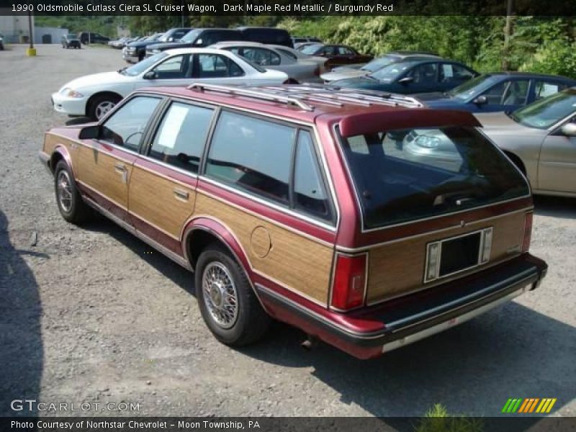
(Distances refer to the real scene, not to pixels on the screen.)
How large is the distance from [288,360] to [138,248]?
2.36 meters

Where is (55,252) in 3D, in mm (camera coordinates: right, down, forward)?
(-2129, 333, 5508)

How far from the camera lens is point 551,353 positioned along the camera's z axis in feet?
13.4

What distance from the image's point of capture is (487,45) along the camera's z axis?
23.4m

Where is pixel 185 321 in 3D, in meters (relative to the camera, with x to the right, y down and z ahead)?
(-0.74, 0.76, 4.35)

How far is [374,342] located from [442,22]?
83.2 ft

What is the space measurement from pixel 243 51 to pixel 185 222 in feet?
39.5

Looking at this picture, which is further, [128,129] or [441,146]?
[128,129]

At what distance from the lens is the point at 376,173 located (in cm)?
341

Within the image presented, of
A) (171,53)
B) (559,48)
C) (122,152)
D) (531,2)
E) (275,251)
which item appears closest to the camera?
(275,251)

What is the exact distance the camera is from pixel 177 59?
11516 mm

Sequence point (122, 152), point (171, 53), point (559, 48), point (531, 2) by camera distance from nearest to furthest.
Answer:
point (122, 152), point (171, 53), point (559, 48), point (531, 2)

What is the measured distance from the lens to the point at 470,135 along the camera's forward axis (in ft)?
13.4

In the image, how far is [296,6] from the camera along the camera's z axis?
48.2m

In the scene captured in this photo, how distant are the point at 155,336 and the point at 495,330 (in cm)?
243

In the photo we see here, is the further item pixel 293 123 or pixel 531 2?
pixel 531 2

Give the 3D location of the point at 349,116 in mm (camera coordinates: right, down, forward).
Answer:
(352, -570, 3436)

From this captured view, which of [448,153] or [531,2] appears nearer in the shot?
[448,153]

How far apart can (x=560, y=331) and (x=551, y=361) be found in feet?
1.57

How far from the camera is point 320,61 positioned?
694 inches

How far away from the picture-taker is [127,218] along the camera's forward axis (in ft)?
16.4

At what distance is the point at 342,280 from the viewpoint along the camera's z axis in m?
3.10

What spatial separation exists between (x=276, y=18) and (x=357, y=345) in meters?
49.9
